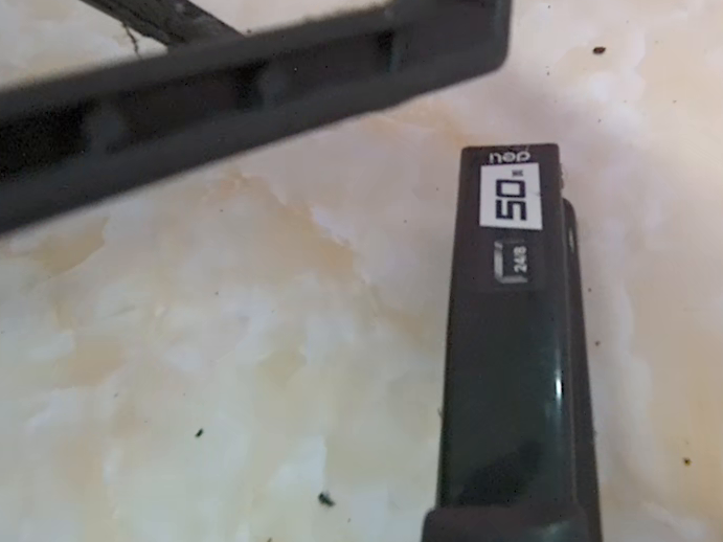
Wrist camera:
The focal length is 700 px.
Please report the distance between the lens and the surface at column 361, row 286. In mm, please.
192 mm
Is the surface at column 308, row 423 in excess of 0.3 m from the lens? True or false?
false
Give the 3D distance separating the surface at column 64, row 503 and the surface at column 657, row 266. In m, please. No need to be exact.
0.15 m
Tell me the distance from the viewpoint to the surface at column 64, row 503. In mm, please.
185 mm
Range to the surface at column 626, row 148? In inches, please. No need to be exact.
7 in
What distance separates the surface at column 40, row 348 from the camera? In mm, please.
209 mm
